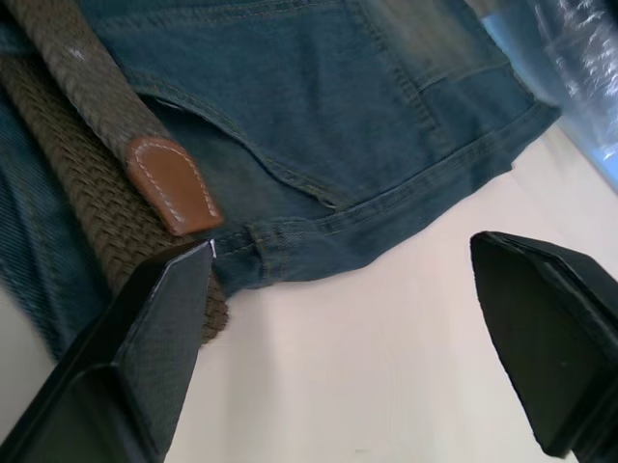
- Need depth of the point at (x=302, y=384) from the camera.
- 158 millimeters.
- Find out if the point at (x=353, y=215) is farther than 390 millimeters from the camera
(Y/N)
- N.
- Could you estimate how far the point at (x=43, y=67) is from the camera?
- 135 millimeters.
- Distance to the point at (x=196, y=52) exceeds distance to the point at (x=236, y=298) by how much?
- 34 millimeters.
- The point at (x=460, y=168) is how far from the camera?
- 283 millimeters.
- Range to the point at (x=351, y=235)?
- 201 millimeters.
